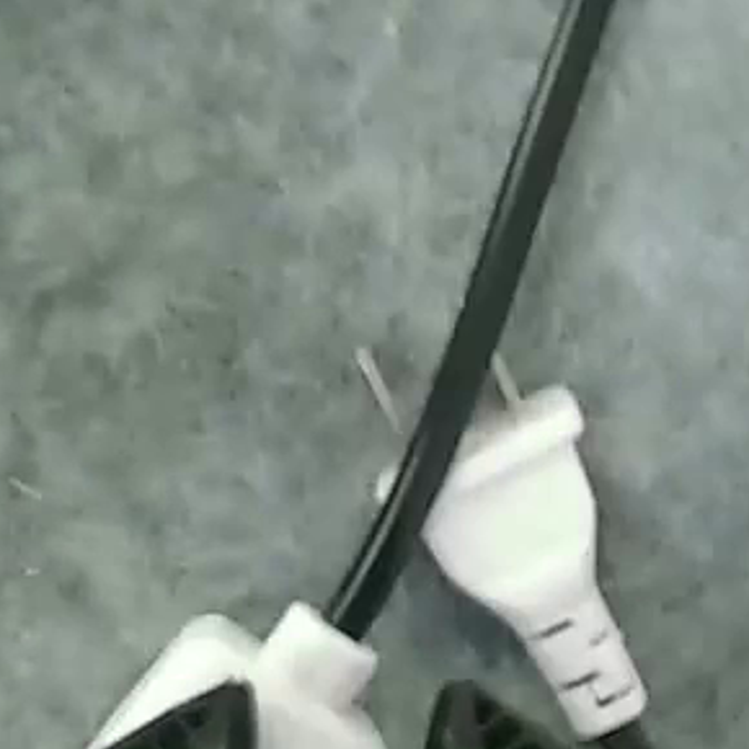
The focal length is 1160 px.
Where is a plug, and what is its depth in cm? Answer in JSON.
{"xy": [510, 533], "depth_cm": 13.2}
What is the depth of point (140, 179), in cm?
13.2
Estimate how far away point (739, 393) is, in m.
0.140
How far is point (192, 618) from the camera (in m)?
0.140
